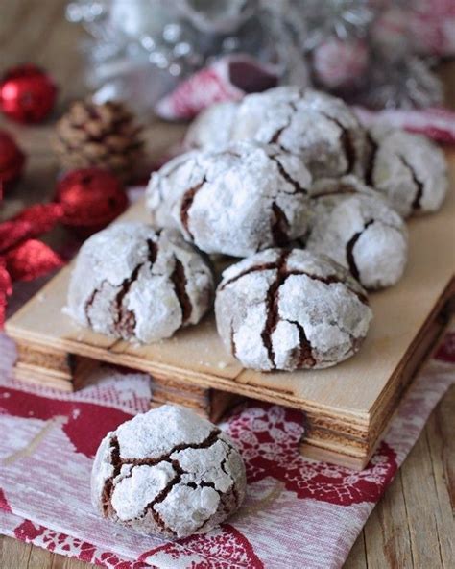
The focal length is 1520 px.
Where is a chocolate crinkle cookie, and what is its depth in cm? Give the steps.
Location: (233, 197)
Edge pixels: (147, 197), (308, 199)
Apparent size = √((308 - 147)² + (199 - 197)²) = 161 px
Physical size ≈ 5.0 cm
Depth = focal length × physical size / apparent size = 1520 × 5.0 / 161 = 47.2 cm
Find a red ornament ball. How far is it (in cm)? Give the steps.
Location: (90, 199)
Edge pixels: (61, 205), (124, 192)
Apparent size = √((124 - 61)² + (205 - 192)²) = 64 px
Physical size ≈ 2.4 cm
Depth = focal length × physical size / apparent size = 1520 × 2.4 / 64 = 57.0 cm
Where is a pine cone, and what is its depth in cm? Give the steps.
Location: (99, 138)
Edge pixels: (56, 127), (143, 150)
Apparent size = √((143 - 56)² + (150 - 127)²) = 90 px
Physical size ≈ 3.6 cm
Depth = focal length × physical size / apparent size = 1520 × 3.6 / 90 = 60.8 cm
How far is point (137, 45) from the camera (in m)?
0.654
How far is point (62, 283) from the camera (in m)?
0.510
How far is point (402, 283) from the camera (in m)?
0.497
